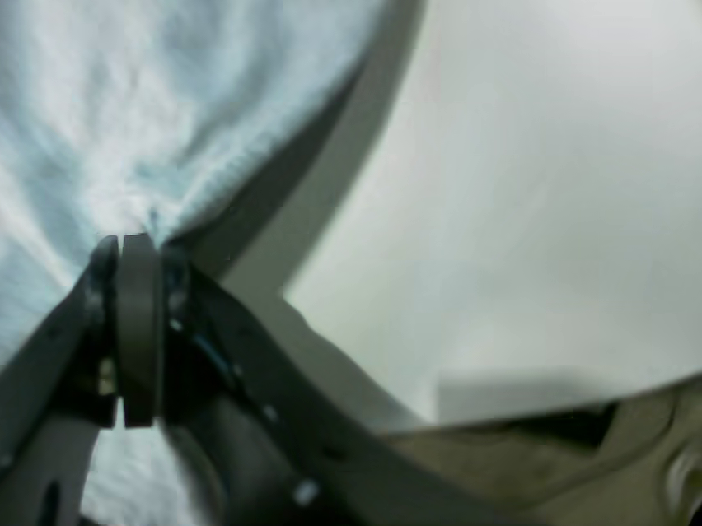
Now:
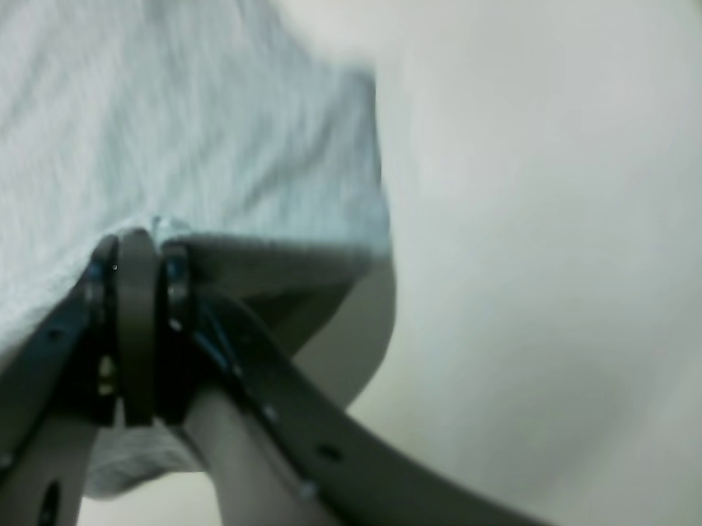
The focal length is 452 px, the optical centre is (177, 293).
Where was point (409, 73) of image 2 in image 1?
out of view
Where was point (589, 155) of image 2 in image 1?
out of view
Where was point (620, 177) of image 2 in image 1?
out of view
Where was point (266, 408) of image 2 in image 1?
on the gripper
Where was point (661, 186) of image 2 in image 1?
out of view
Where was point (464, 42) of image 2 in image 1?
out of view
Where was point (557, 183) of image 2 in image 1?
out of view
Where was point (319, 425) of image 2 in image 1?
on the gripper
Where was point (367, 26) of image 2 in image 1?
out of view
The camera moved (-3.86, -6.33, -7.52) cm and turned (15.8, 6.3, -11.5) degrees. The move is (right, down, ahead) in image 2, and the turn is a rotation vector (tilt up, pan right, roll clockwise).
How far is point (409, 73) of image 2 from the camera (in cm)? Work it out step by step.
Same point in image 1: out of view, so can't triangulate
Depth: about 24.0 cm
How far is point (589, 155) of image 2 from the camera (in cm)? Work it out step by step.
Same point in image 1: out of view, so can't triangulate
Depth: about 20.2 cm
